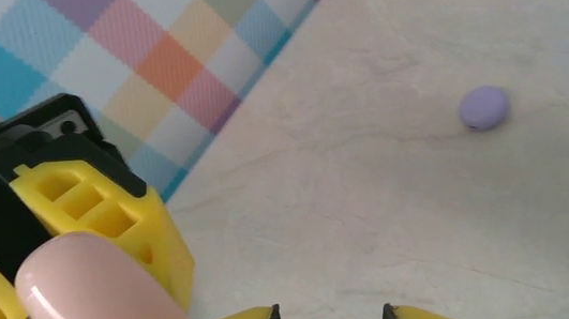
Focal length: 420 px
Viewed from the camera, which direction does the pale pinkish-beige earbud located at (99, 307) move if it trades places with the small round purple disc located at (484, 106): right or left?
right
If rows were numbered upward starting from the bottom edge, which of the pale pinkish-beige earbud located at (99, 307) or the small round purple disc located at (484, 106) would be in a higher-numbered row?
the small round purple disc
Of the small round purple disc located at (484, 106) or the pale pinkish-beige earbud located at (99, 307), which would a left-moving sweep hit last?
the pale pinkish-beige earbud
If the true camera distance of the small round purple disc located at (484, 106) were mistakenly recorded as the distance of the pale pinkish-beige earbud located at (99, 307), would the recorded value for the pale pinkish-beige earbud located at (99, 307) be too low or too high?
too high
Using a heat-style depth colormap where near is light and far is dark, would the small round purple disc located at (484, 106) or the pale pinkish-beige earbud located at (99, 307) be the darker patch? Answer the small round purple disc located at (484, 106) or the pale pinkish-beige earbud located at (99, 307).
the small round purple disc
